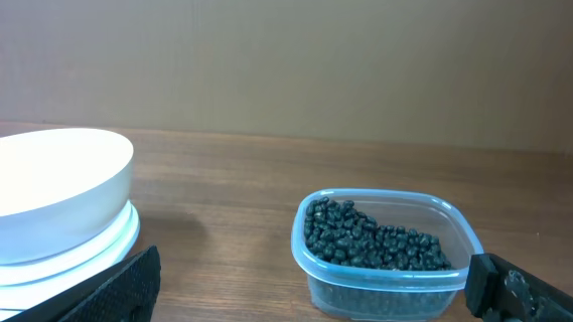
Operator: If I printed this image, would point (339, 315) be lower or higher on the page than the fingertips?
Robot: lower
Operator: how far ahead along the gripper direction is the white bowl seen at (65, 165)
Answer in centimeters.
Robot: 25.3
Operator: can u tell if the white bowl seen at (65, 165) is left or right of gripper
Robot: left
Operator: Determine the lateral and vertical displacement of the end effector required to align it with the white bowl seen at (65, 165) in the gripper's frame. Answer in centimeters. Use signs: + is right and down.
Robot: -28.9, 9.9
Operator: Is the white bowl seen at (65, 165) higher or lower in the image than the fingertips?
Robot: higher
